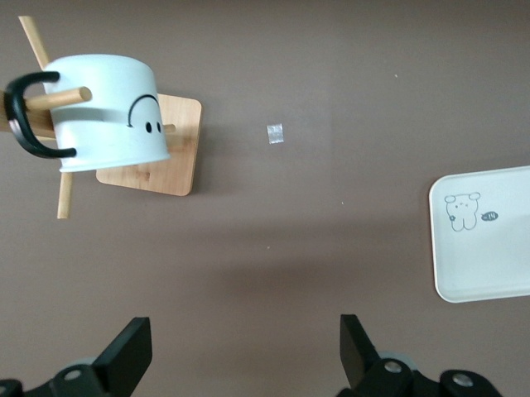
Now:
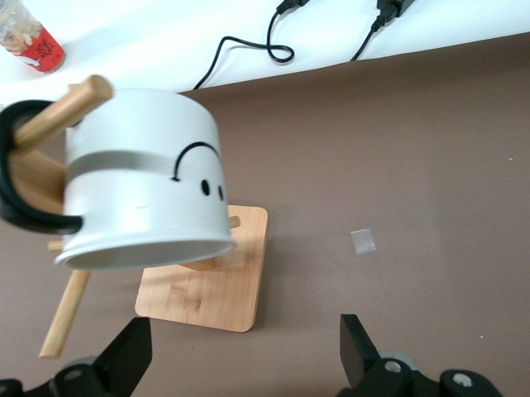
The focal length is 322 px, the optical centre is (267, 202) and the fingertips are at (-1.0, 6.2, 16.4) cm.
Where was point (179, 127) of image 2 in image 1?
[127, 87]
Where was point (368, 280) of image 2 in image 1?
[275, 163]
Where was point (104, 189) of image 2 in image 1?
[85, 133]
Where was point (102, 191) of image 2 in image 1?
[84, 134]
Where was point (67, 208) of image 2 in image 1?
[60, 142]
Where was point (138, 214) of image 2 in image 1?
[110, 149]
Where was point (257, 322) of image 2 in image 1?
[193, 189]
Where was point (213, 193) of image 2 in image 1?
[154, 130]
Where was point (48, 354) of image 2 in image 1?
[62, 218]
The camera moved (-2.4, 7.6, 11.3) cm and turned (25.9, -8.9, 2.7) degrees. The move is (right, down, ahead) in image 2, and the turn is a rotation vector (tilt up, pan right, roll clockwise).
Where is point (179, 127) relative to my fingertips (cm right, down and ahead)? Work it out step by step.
In image 1: (127, 87)
Lens distortion: small
Corrected for the turn = (127, 87) rotated by (-25.9, 8.9, -2.7) degrees = (187, 244)
Disparity in y = 244 - 127 = 117 px
Pixels from centre = 244 - 202 = 42 px
Depth = (focal length × move down - pixels from centre × move ahead) / disparity = (322 × 7.6 - 42 × 11.3) / 117 = (2447.2 - 474.6) / 117 = 1972.6 / 117 = 16.9 cm
Right of the camera = (x - centre x) × depth / focal length = (179 - 267) × 16.9 / 322 = -4.6 cm
Down from the camera = (y - centre y) × depth / focal length = (127 - 202) × 16.9 / 322 = -3.9 cm
Offset = (right, down, depth) - fingertips = (-4.6, -3.9, 16.9) - (-1.0, 6.2, 16.4) = (-3.6, -10.1, 0.5) cm
Between the fingers? no
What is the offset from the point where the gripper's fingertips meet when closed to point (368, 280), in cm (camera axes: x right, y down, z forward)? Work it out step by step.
In image 1: (275, 163)
Lens distortion: small
Corrected for the turn = (275, 163) rotated by (-25.9, 8.9, -2.7) degrees = (330, 312)
Disparity in x = 330 - 368 = -38 px
Pixels from centre = 330 - 267 = 63 px
Depth = (focal length × move right - pixels from centre × move ahead) / disparity = (322 × (-2.4) - 63 × 11.3) / (-38) = (-772.8 - 711.9) / (-38) = -1484.7 / (-38) = 39.1 cm
Right of the camera ≈ 12.3 cm
Down from the camera ≈ 9.6 cm
Offset = (right, down, depth) - fingertips = (12.3, 9.6, 39.1) - (-1.0, 6.2, 16.4) = (13.3, 3.4, 22.7) cm
Between the fingers? no
